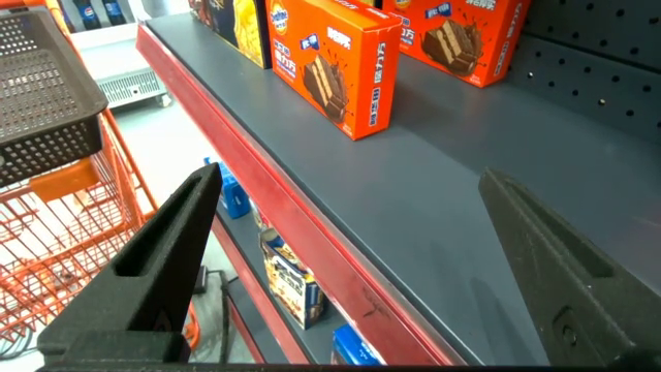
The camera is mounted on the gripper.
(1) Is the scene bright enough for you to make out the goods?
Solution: Yes, the scene is brightly lit and the goods are easy to make out.
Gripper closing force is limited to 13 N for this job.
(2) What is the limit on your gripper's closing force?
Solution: The closing force is limited to 13 N.
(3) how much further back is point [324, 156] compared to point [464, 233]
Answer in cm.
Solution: 5.7 centimeters
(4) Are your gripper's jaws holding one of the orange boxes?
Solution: No, the jaws are empty.
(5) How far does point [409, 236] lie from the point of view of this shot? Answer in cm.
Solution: 22.3 centimeters
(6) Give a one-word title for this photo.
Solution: Shelving
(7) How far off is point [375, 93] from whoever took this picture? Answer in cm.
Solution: 27.6 centimeters
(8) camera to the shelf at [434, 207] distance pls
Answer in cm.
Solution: 23.8 centimeters
